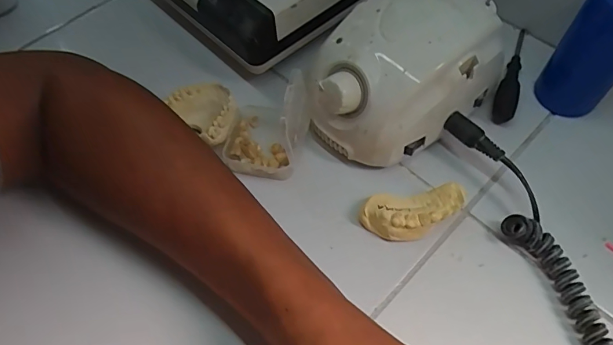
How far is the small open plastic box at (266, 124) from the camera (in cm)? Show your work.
Endpoints: (296, 69), (255, 176)
Actual size: about 8.2 cm
Size in the image = sqrt((296 - 255)^2 + (176 - 69)^2) = 115 px
Focal length: about 430 px
Distance = focal length * actual size / size in the image = 430 * 8.2 / 115 = 30.7 cm
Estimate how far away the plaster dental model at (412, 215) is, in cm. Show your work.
Endpoints: (359, 221), (464, 203)
Actual size: about 7.4 cm
Size in the image = sqrt((464 - 359)^2 + (221 - 203)^2) = 107 px
Distance = focal length * actual size / size in the image = 430 * 7.4 / 107 = 29.7 cm
